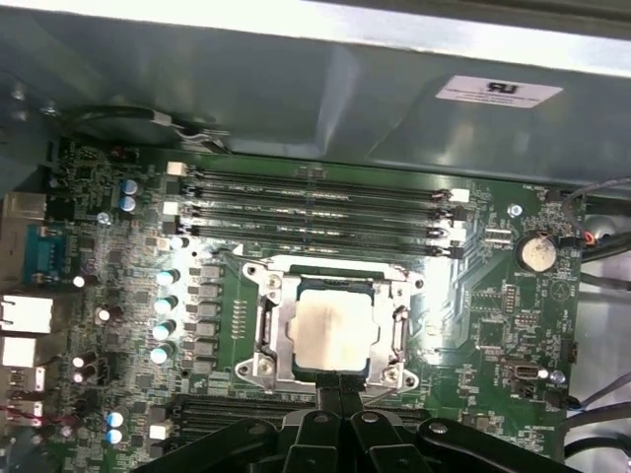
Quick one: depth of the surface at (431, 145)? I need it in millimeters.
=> I'd estimate 175 millimeters.
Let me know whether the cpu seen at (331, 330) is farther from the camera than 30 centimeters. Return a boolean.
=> False
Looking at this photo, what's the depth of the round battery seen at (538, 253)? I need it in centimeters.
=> Maybe 22.2 centimeters.
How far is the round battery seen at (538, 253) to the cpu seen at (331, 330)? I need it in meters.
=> Roughly 0.126 meters.
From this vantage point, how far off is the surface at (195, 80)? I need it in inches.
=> About 5.1 inches.
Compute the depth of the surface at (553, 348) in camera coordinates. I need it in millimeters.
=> It's 229 millimeters away.
